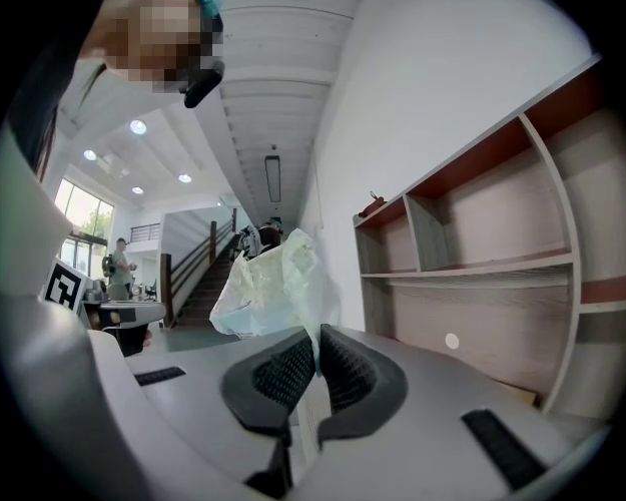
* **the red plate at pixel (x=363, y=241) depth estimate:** no red plate in view
